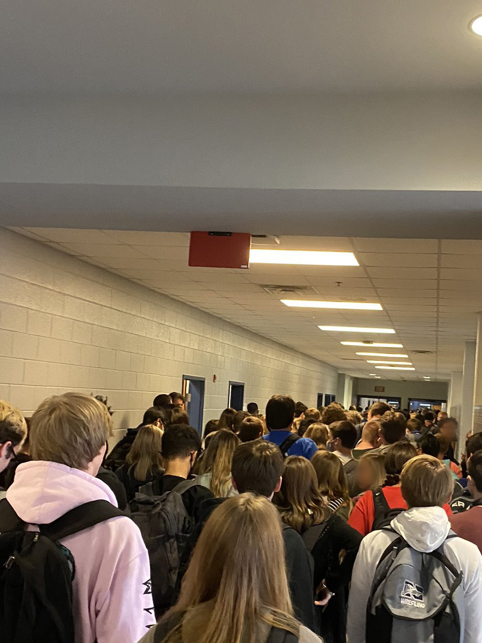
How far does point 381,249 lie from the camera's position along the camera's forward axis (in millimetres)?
5292

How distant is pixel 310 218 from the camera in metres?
3.81

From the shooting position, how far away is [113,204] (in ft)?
12.4

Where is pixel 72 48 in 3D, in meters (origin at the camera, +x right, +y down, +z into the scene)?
(-0.64, -1.03, 2.91)

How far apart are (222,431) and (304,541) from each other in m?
1.05

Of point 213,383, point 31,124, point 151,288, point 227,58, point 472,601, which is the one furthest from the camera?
point 213,383

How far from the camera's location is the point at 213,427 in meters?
6.21

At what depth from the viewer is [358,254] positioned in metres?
5.56

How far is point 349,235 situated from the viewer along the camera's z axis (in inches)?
162

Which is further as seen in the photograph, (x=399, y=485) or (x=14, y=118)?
(x=14, y=118)

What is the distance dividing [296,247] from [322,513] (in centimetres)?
299

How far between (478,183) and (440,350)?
10.9m

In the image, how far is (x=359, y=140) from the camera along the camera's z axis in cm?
315

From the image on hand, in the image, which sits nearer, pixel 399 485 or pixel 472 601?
pixel 472 601

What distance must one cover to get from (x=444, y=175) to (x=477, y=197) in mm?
183

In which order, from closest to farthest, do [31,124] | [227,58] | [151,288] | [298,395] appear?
[227,58] < [31,124] < [151,288] < [298,395]

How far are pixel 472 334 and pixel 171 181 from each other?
818 cm

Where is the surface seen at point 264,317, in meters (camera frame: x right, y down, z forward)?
(0.34, -0.05, 10.49)

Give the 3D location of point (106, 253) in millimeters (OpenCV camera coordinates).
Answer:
(-1130, -564, 6273)

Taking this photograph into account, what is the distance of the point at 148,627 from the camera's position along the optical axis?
6.24 feet

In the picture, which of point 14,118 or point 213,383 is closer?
point 14,118

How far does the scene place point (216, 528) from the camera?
1474 millimetres

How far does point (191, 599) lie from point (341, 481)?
6.45ft
